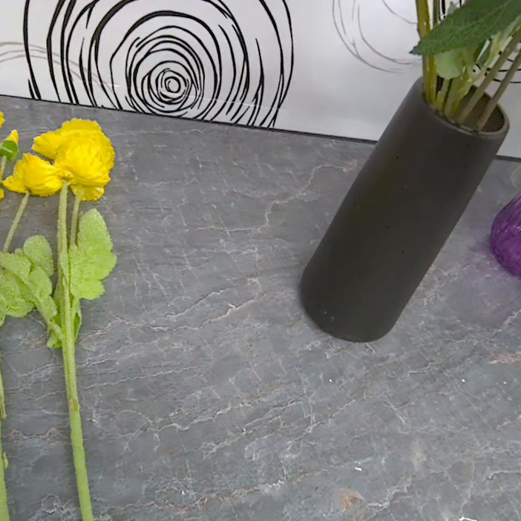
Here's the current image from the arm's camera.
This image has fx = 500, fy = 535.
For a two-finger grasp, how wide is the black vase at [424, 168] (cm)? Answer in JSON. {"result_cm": 8.1}
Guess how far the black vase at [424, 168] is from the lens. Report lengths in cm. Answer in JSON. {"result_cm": 33.8}
